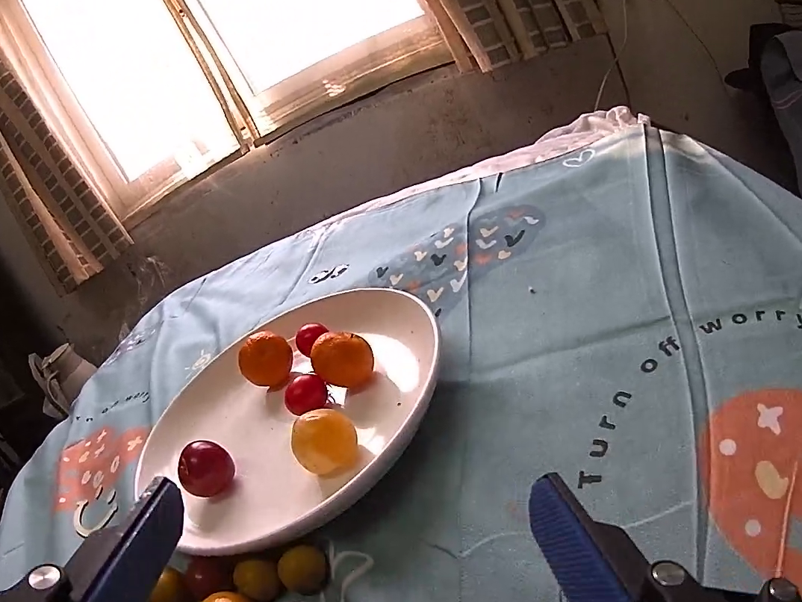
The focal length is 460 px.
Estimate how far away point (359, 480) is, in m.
0.218
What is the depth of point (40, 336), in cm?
144.9
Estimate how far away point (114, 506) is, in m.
0.355
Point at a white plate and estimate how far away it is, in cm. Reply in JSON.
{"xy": [276, 502], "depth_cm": 27.6}
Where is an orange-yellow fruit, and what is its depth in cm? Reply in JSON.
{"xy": [343, 357], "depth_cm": 31.5}
